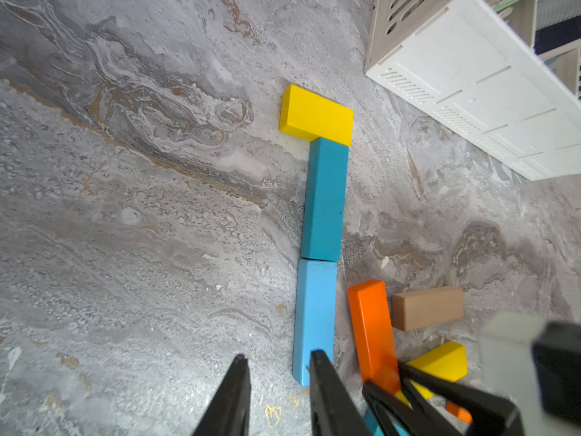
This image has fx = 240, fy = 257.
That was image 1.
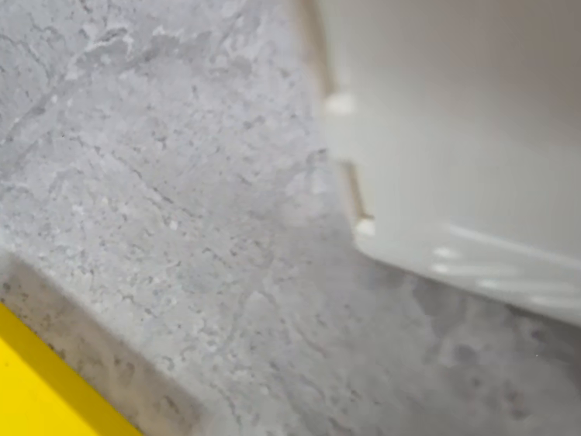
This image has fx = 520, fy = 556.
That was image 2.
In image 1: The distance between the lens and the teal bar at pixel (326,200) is 19.2 centimetres.
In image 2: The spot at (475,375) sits 9.0 centimetres from the camera.
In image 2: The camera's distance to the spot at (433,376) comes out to 9.1 centimetres.
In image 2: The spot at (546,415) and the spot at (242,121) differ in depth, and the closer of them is the spot at (546,415).
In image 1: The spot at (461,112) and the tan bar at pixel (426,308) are 18.8 centimetres apart.
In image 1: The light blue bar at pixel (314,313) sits 18.4 centimetres from the camera.
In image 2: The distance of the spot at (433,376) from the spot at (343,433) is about 1.7 centimetres.
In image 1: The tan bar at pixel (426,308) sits 23.8 centimetres from the camera.
